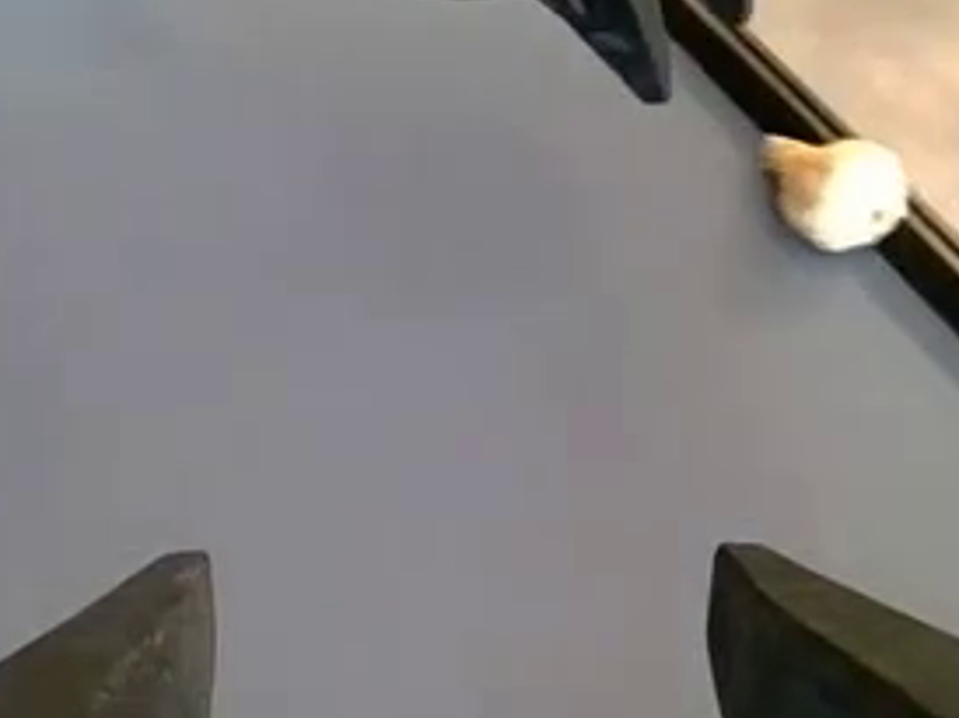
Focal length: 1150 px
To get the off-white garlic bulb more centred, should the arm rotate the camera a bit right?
yes
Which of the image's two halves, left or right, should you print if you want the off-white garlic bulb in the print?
right
